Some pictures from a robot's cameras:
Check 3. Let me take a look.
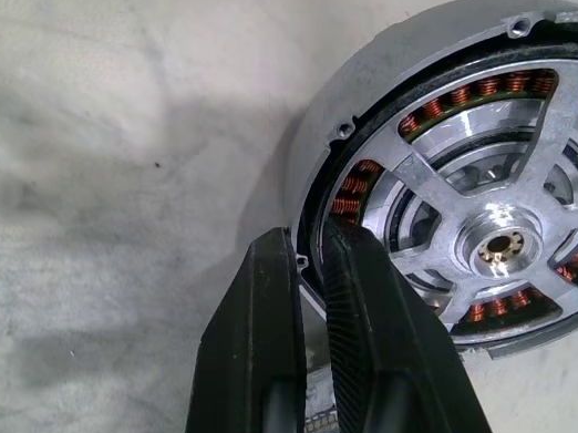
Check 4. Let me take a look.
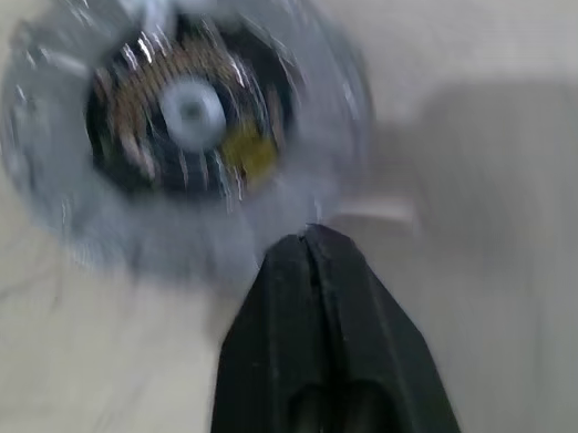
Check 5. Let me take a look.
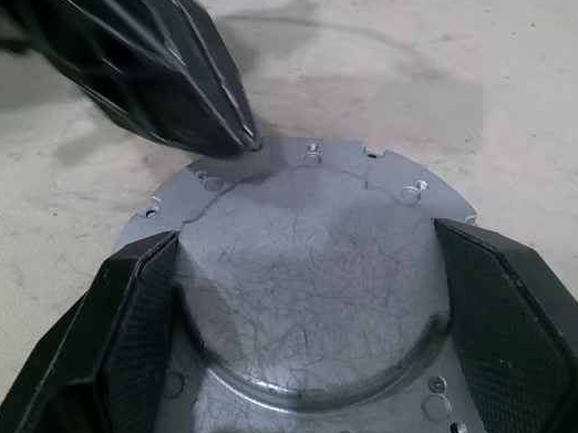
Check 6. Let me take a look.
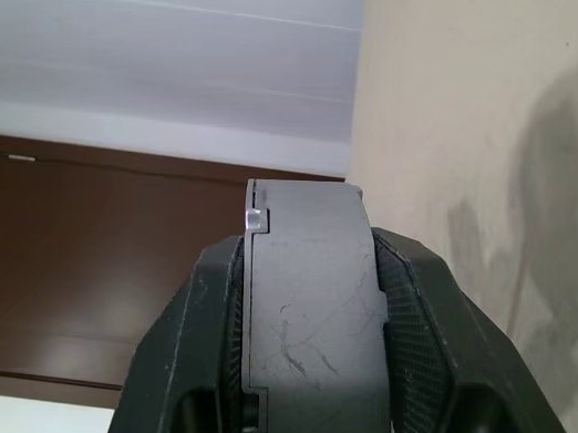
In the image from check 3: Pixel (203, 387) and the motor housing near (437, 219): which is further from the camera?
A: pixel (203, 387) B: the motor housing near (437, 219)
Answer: B
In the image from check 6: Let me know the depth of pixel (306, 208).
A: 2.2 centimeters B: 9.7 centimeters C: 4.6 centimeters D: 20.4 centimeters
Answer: B
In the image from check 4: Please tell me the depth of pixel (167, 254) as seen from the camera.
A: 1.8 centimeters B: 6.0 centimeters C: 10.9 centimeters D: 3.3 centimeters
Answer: C
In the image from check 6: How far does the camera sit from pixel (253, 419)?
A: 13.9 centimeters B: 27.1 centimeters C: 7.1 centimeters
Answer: C
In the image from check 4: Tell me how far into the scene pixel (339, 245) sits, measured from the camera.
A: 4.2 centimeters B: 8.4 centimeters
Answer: B
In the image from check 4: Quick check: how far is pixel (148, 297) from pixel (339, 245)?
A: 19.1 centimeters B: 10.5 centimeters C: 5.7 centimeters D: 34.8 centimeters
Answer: C
